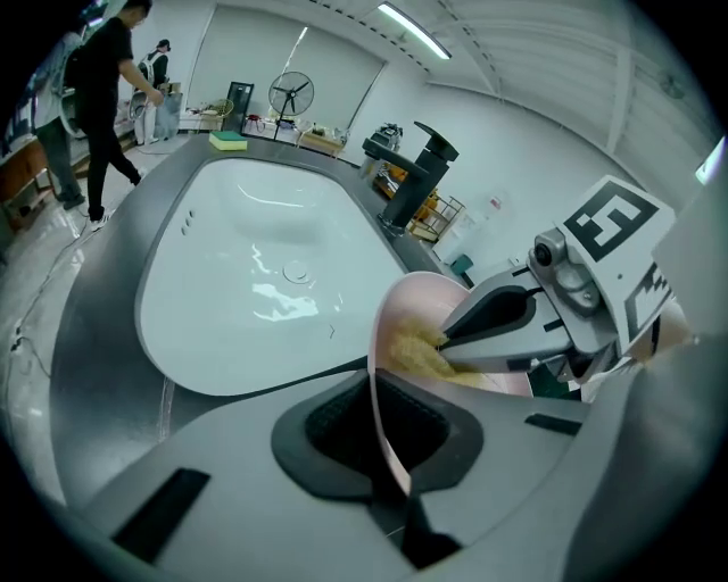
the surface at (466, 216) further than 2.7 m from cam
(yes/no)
no
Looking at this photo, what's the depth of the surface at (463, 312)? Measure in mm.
roughly 136 mm
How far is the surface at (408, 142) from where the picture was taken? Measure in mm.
roughly 2924 mm
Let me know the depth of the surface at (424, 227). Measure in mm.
roughly 2551 mm
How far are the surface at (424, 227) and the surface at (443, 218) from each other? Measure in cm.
roughly 33.2 cm
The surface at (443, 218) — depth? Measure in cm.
roughly 247.2 cm
